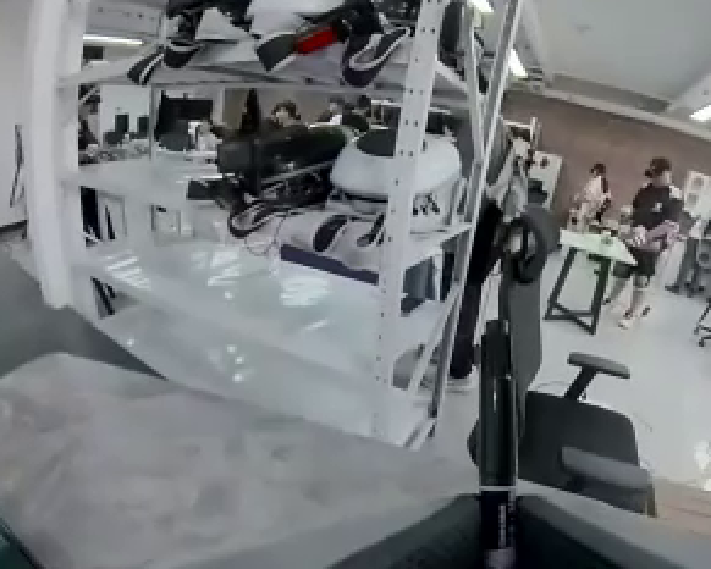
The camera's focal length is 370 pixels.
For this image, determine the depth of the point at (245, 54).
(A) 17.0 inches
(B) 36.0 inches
B
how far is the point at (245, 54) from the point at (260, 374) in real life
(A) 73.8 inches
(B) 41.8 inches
B
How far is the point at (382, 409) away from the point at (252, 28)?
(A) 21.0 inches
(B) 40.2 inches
B
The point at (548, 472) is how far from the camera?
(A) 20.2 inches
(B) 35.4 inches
B
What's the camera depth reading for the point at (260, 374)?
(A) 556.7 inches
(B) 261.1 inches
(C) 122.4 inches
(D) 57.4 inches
D
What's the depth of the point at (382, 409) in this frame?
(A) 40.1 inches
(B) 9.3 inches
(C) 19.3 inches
A
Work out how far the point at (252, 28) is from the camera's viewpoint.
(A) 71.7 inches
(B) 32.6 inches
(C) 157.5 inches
B
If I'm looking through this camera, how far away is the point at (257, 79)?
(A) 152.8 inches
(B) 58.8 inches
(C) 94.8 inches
B
